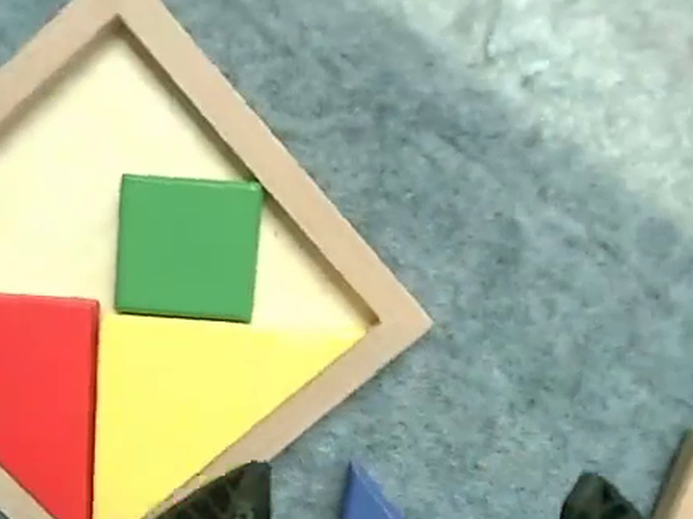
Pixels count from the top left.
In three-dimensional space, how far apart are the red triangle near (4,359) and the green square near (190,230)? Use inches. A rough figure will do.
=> ~2 in
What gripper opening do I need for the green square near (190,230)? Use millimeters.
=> ~35 mm
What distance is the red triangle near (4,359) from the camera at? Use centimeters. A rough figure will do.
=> ~19 cm
